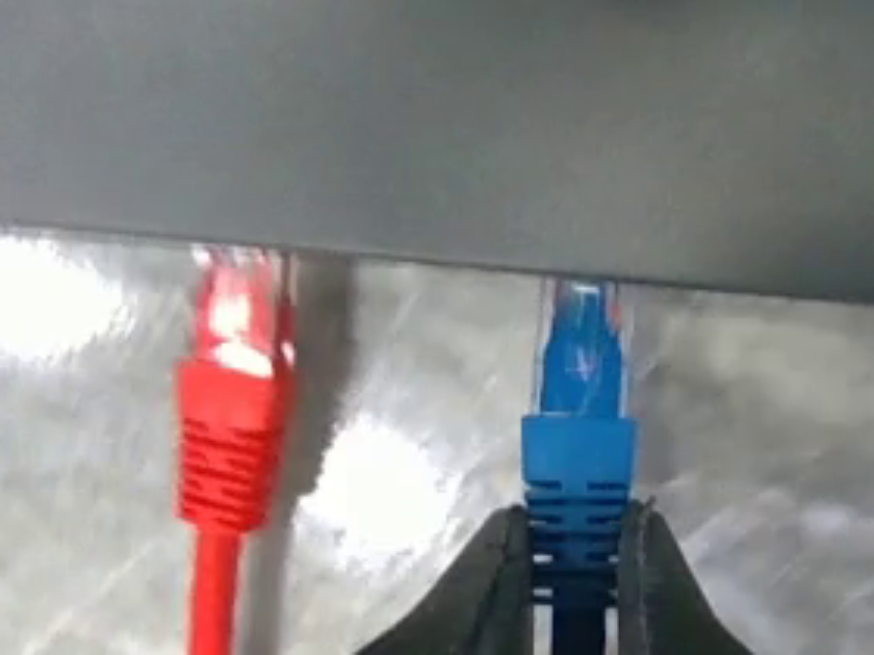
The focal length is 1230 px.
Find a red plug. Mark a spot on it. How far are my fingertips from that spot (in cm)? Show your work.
Where the fingertips would meet: at (575, 538), depth ≈ 14.9 cm
Red plug: at (238, 378), depth ≈ 15.4 cm
Forward = object depth - fingertip depth = 15.4 - 14.9 = 0.5 cm
Right of the fingertips ≈ -4.2 cm
Down from the fingertips ≈ -1.9 cm
Total distance = sqrt(forward^2 + right^2 + down^2) = sqrt(0.5^2 + (-4.2)^2 + (-1.9)^2) = 4.6 cm
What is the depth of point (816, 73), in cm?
12.4
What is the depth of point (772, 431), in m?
0.165
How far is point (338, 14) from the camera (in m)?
0.127
